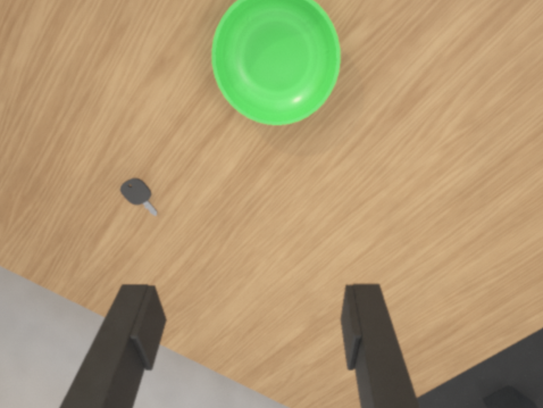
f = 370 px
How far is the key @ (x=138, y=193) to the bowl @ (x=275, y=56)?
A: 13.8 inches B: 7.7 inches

B

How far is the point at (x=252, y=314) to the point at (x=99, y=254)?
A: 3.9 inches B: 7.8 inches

B

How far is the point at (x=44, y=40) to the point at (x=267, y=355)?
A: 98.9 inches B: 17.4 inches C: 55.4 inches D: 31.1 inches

B

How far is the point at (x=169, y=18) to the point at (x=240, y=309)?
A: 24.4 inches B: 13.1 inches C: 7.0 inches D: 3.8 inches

B

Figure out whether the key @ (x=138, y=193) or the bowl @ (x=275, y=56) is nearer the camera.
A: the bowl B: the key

A

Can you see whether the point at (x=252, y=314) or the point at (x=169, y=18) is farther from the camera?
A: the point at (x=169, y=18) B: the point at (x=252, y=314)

B

